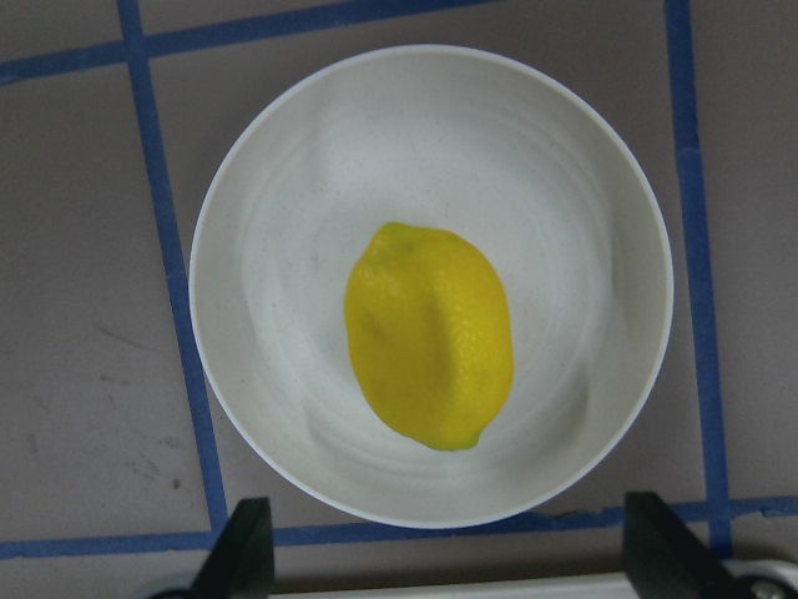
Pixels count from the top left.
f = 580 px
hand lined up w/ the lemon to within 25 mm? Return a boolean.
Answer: False
